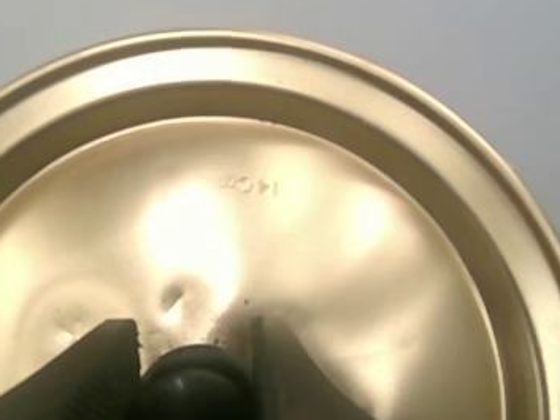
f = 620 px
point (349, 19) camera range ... 0.294 metres
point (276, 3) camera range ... 0.285 metres
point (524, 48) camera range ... 0.316 metres
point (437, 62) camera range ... 0.310 metres
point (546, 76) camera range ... 0.324 metres
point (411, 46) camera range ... 0.304 metres
